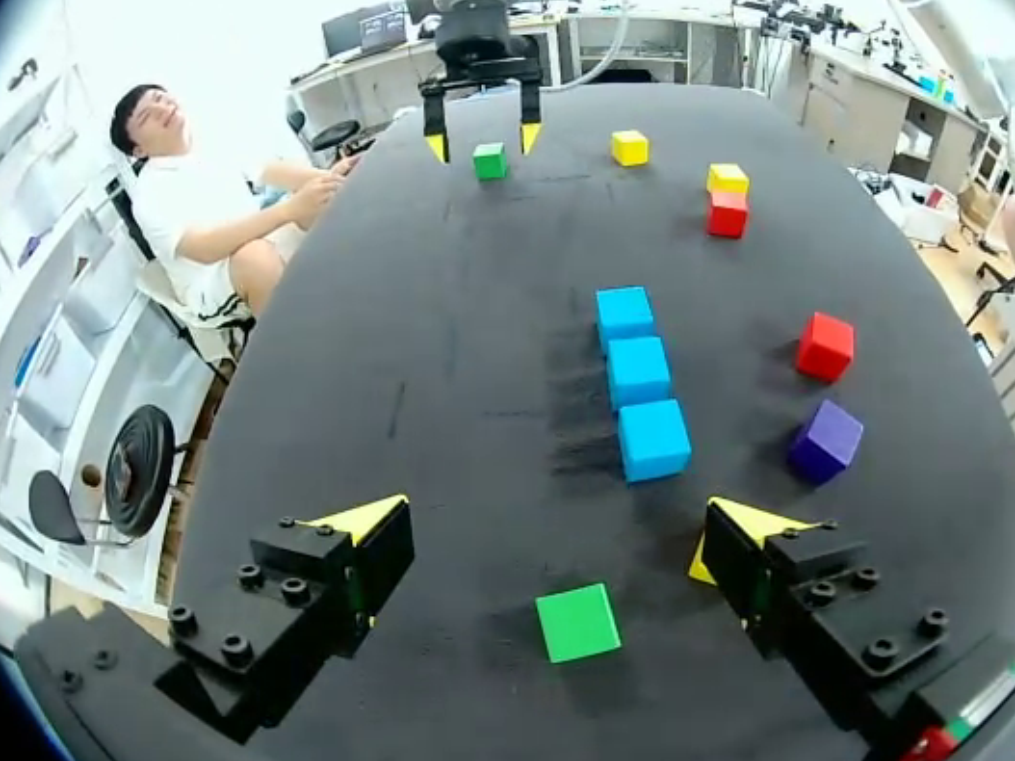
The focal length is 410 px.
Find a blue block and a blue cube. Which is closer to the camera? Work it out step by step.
Blue block: pixel (655, 442), depth ≈ 18.7 cm
Blue cube: pixel (638, 370), depth ≈ 21.3 cm
Depths: 18.7 < 21.3
Closer to the camera: blue block
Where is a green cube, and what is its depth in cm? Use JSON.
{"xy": [578, 617], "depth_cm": 14.3}
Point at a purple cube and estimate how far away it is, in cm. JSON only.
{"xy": [827, 444], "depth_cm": 17.3}
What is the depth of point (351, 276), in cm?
33.4
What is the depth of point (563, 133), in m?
0.47
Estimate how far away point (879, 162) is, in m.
1.37
